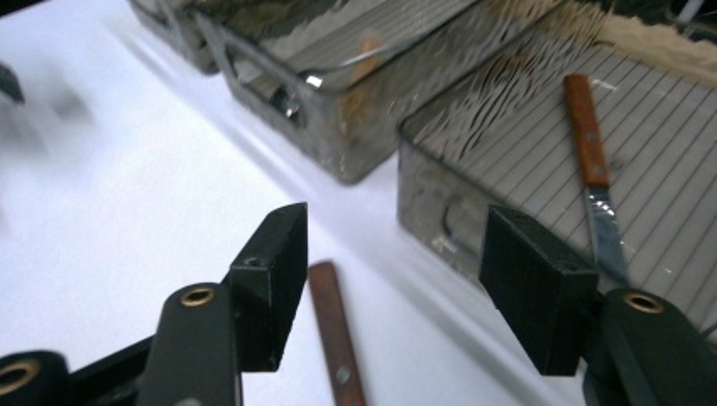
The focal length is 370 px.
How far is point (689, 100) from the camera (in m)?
0.262
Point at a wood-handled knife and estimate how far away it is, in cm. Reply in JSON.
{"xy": [592, 170], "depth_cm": 22.3}
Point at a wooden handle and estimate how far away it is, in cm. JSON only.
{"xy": [333, 334], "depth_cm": 18.7}
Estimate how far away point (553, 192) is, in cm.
22.4
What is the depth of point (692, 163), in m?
0.231
